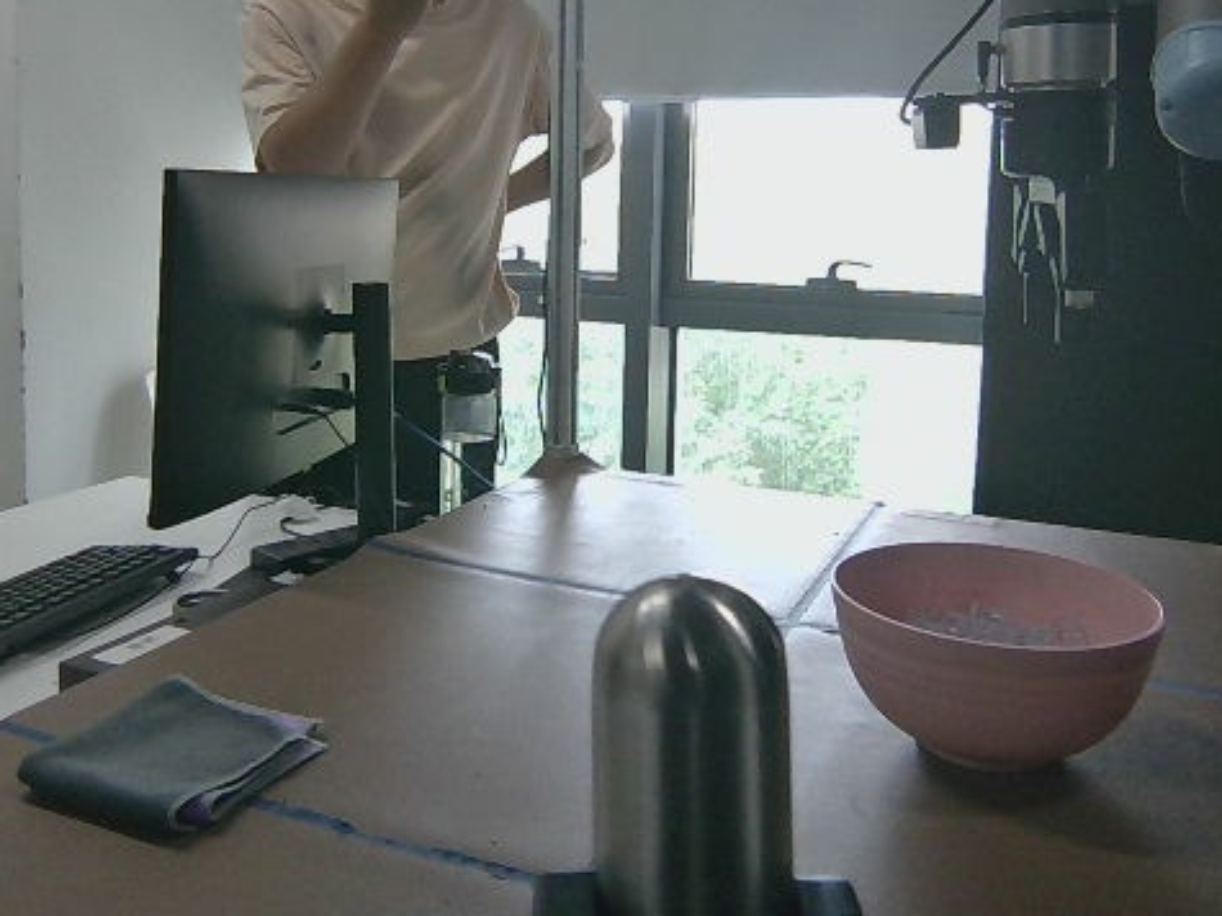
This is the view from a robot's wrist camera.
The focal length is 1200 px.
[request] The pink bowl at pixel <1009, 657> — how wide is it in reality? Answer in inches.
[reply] My estimate is 5.8 inches.
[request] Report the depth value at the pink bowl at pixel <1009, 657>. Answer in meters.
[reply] Its depth is about 0.568 meters.
